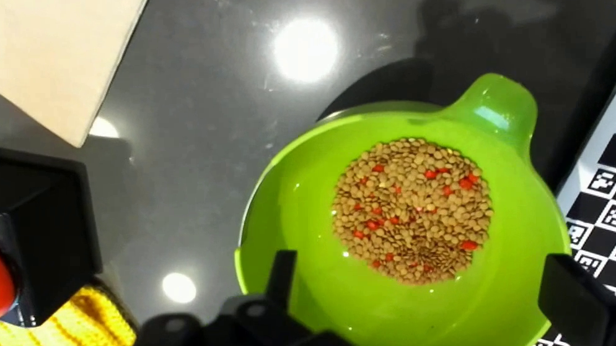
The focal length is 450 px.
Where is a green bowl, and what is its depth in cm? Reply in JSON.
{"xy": [465, 322], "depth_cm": 31.7}
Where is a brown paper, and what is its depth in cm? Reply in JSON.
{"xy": [38, 47], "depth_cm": 32.1}
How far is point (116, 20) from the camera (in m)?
0.303
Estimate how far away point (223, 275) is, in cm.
39.3
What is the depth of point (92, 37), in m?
0.311
